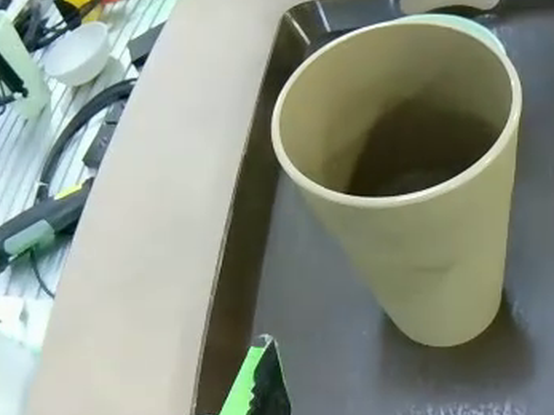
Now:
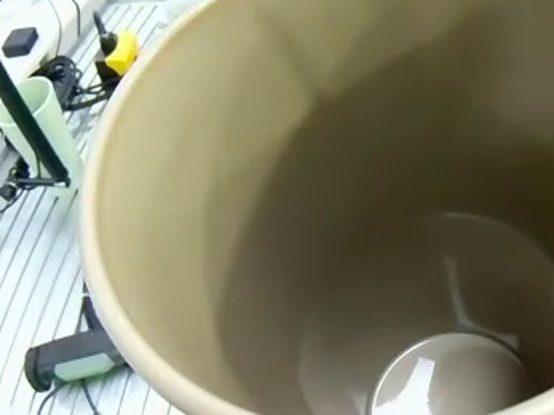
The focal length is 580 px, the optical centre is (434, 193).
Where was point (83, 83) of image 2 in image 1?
[49, 25]
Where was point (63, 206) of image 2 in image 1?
[30, 126]
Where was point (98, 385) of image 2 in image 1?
[45, 259]
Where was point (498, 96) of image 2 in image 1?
out of view
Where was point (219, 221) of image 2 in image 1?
out of view
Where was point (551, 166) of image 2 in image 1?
out of view
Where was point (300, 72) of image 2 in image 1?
out of view
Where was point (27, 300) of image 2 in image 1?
out of view
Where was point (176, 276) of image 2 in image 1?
out of view
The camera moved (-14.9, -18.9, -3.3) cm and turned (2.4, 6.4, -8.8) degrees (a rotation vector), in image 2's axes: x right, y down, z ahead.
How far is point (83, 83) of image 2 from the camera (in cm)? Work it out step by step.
Same point in image 1: (49, 25)
Lens distortion: too large to triangulate
Estimated depth ≈ 79.0 cm
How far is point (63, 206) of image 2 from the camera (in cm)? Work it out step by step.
Same point in image 1: (30, 126)
Lens distortion: too large to triangulate
Estimated depth ≈ 68.5 cm
